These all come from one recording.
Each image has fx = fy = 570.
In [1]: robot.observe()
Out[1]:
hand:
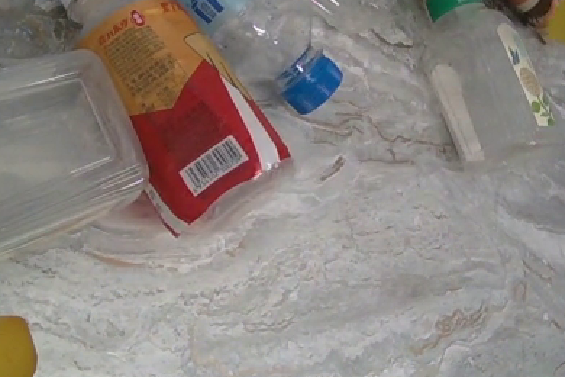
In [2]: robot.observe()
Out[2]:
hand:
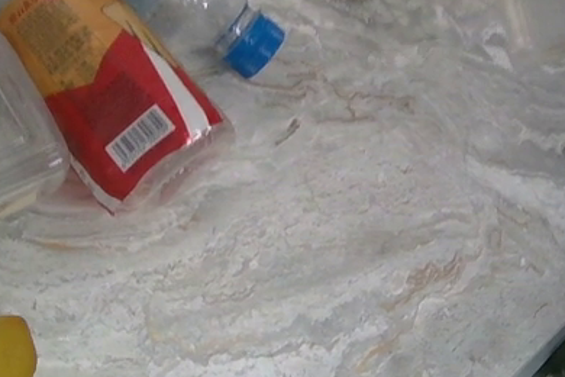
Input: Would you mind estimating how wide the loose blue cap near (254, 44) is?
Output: I'd estimate 1.9 cm.
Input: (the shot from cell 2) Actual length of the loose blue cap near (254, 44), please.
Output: Approximately 3.1 cm.
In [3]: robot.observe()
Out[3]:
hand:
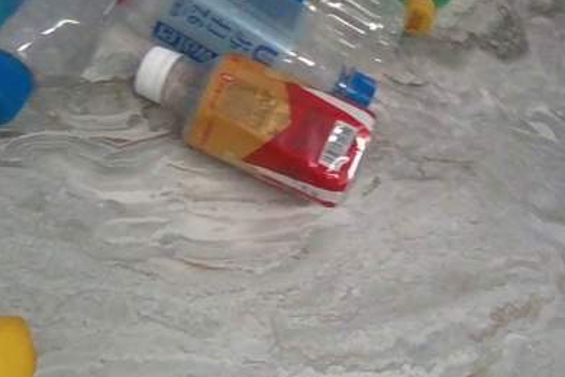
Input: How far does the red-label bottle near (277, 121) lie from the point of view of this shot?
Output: It's roughly 29.6 cm from the lens.
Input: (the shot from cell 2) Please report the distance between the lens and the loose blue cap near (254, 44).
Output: It's about 28.3 cm away.
